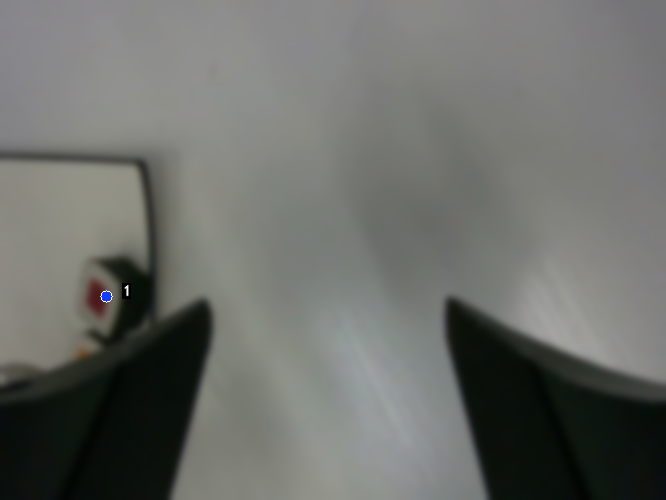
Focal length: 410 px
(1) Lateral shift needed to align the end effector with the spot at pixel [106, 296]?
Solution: left by 13.9 cm
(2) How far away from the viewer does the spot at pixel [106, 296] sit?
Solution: approx. 25.5 cm
